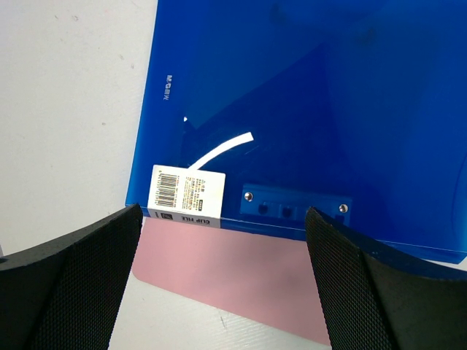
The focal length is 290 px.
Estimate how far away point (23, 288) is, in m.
0.067
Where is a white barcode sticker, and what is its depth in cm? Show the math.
Position in the image: (184, 195)
Opposite edges: (150, 191), (221, 200)
Apparent span = sqrt((221 - 150)**2 + (200 - 191)**2) = 72 px
Real span ~ 6.9 cm
Distance from the camera = focal length * real span / apparent span = 290 * 6.9 / 72 = 27.8 cm
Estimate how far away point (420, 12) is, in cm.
25.6
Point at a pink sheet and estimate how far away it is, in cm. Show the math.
Position in the image: (253, 276)
Opposite edges: (227, 310), (253, 235)
Apparent span = sqrt((253 - 227)**2 + (310 - 235)**2) = 79 px
Real span ~ 7.9 cm
Distance from the camera = focal length * real span / apparent span = 290 * 7.9 / 79 = 29.0 cm
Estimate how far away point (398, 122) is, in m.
0.258
